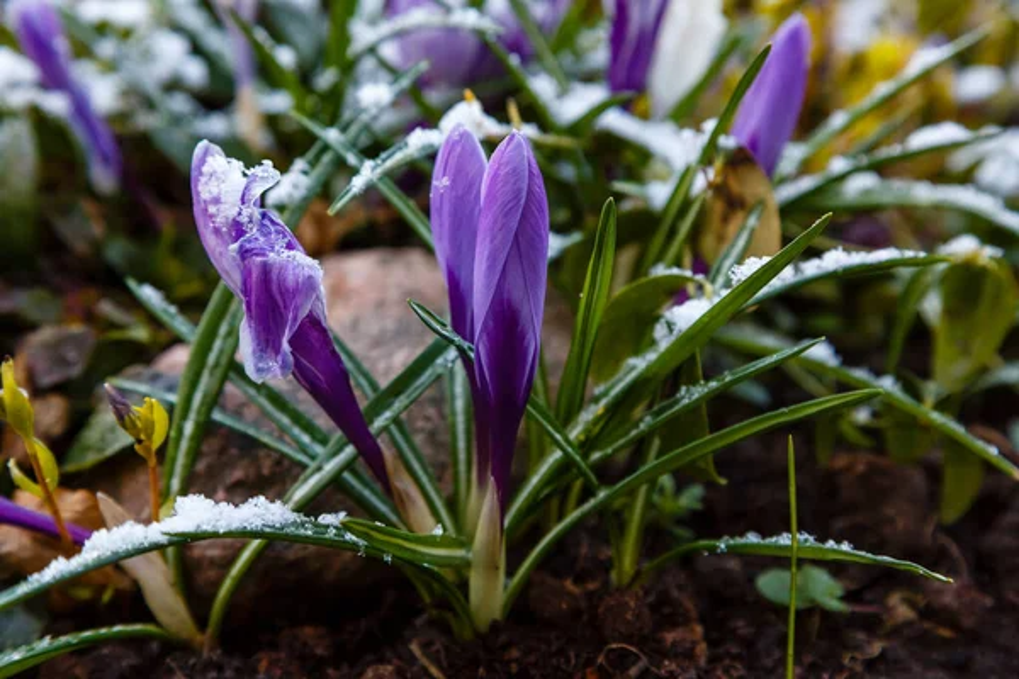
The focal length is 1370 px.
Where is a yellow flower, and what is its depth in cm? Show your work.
Position in the image: (141, 423)
Edge pixels: (107, 384), (160, 445)
Apparent span = √((160 − 107)² + (445 − 384)²) = 81 px
Actual span ≈ 1.7 cm
Depth = focal length × actual span / apparent span = 1370 × 1.7 / 81 = 28.8 cm
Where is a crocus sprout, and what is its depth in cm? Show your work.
Position in the image: (493, 316)
Edge pixels: (466, 129), (486, 628)
Apparent span = √((486 − 466)² + (628 − 129)²) = 499 px
Actual span ≈ 10.0 cm
Depth = focal length × actual span / apparent span = 1370 × 10.0 / 499 = 27.5 cm
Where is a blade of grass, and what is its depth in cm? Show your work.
Position in the image: (669, 467)
Edge pixels: (506, 589), (870, 389)
Apparent span = √((870 − 506)² + (589 − 389)²) = 415 px
Actual span ≈ 9.1 cm
Depth = focal length × actual span / apparent span = 1370 × 9.1 / 415 = 30.0 cm
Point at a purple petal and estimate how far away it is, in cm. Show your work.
Position in the image: (508, 296)
Edge pixels: (501, 493), (515, 133)
Apparent span = √((515 − 501)² + (493 − 133)²) = 360 px
Actual span ≈ 7.1 cm
Depth = focal length × actual span / apparent span = 1370 × 7.1 / 360 = 27.0 cm
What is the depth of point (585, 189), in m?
0.405
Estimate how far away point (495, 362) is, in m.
0.281
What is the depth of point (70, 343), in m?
0.401
